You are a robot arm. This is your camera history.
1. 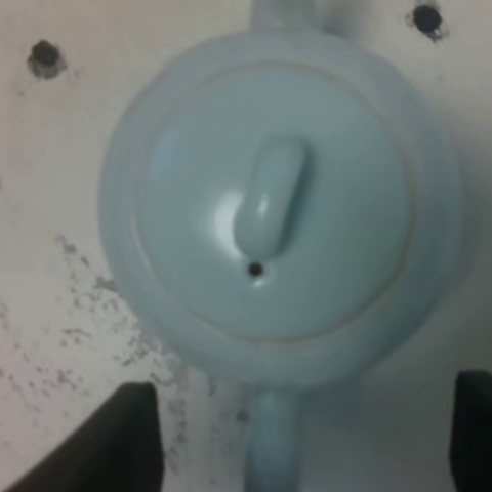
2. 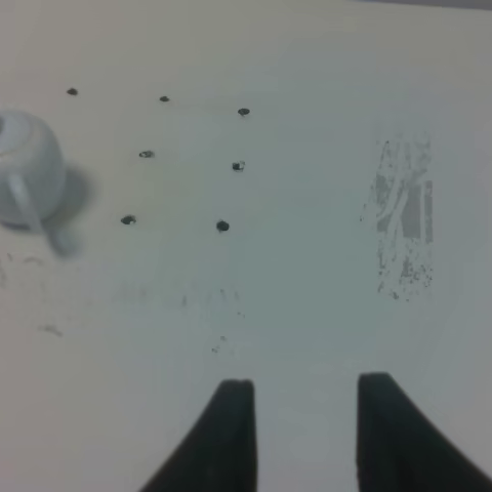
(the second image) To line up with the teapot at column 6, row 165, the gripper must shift left.
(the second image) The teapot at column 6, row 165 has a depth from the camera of 0.41 m.
